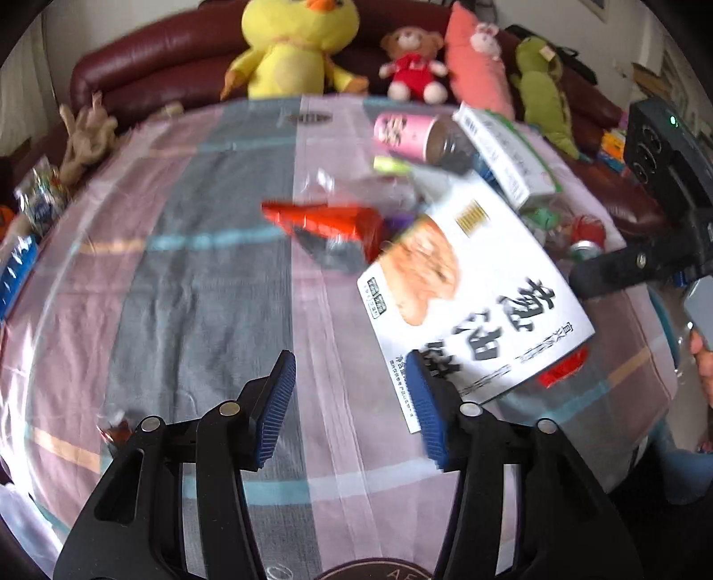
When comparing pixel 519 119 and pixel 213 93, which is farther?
pixel 519 119

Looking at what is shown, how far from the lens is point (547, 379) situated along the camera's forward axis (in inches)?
6.54

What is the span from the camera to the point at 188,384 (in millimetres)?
157

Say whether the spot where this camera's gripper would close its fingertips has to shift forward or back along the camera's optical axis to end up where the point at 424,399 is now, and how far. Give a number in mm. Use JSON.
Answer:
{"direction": "back", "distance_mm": 39}

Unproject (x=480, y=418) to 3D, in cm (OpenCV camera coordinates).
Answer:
(4.1, 3.9, 7.1)

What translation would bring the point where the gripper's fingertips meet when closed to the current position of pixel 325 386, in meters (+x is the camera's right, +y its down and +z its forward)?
(-0.014, 0.026, 0.036)

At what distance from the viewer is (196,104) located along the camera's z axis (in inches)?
24.24

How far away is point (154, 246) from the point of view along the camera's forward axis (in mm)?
225

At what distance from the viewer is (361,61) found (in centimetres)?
64.8

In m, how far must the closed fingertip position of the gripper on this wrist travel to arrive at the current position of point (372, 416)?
0.052

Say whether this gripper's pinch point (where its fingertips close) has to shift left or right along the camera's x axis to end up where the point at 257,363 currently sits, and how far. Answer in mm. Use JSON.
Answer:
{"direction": "left", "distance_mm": 60}

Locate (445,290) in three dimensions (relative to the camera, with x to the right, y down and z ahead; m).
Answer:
(0.051, 0.000, 0.137)

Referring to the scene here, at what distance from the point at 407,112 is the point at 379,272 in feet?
1.612

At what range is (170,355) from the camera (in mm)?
167

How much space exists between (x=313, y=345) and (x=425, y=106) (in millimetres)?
595

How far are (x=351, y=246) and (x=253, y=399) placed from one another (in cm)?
13.0

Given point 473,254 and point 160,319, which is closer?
point 473,254

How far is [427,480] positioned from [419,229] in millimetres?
153

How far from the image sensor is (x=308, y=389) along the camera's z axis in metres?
0.164

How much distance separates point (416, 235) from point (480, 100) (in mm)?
831

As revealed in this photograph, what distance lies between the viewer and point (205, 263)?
0.219 m

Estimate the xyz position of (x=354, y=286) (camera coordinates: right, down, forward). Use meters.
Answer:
(0.005, -0.003, 0.213)

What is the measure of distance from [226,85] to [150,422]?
0.725 meters

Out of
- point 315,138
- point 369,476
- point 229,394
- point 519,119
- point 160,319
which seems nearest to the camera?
point 369,476

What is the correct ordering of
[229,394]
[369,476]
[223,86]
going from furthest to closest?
[223,86]
[229,394]
[369,476]

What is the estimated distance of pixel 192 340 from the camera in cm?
17.6

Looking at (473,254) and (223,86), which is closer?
(473,254)
